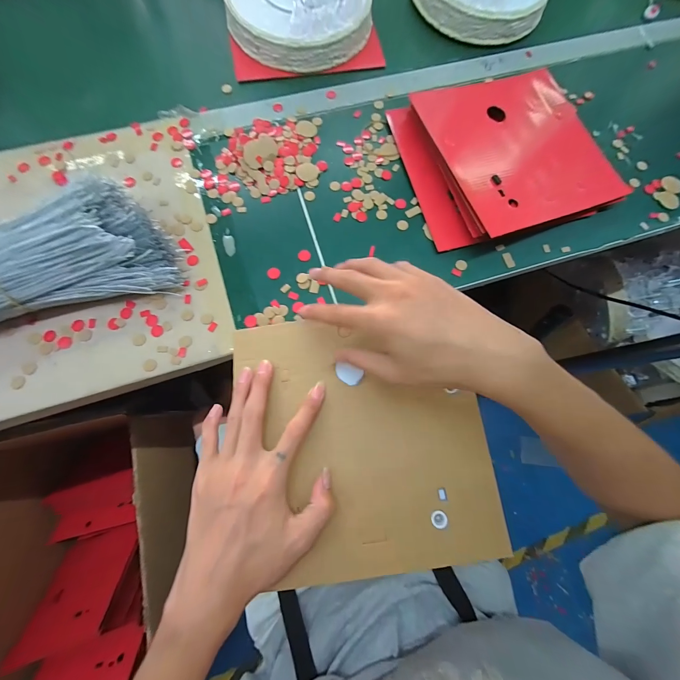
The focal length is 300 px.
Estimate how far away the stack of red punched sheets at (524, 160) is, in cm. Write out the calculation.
Endpoints: (386, 113), (631, 191)
True span ≈ 33.9 cm
Span in the image = √((631 - 386)² + (191 - 113)²) = 257 px
Distance = focal length × true span / span in the image = 300 × 33.9 / 257 = 39.6 cm
